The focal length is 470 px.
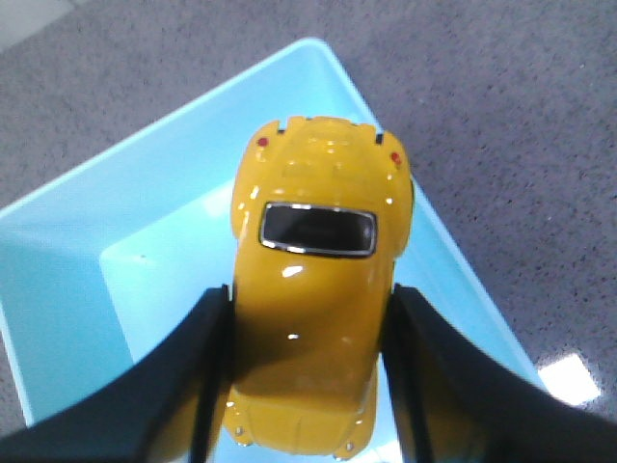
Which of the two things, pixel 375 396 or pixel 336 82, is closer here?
pixel 375 396

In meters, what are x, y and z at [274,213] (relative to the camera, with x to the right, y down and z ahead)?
(-0.008, 0.001, 0.110)

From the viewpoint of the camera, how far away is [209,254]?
1.163 feet

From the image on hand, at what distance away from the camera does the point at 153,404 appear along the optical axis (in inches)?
2.70

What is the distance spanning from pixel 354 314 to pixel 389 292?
13 mm

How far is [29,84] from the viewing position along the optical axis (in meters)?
0.436

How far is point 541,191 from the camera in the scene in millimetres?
320

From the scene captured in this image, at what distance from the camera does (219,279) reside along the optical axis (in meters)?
0.348

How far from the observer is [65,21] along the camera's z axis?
0.446 metres

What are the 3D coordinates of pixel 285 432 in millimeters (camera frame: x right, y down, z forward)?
(-6, 55, 119)

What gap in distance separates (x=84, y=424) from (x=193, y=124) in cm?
23.7

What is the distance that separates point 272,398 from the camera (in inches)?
4.45

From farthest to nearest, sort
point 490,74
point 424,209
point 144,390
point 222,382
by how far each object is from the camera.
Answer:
point 490,74
point 424,209
point 222,382
point 144,390

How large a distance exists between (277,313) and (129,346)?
0.927ft

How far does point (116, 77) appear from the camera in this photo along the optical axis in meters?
0.417

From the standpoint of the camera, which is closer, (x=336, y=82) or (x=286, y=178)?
(x=286, y=178)

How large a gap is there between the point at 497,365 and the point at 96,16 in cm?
47.1

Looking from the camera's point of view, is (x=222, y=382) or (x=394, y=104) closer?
(x=222, y=382)

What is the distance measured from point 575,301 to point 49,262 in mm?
341

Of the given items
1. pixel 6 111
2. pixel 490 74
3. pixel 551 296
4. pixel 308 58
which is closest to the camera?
pixel 308 58

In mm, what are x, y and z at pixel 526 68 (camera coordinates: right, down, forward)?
(156, -101, 341)

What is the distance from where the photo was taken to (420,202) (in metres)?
0.237

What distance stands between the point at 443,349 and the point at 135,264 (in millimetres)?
320
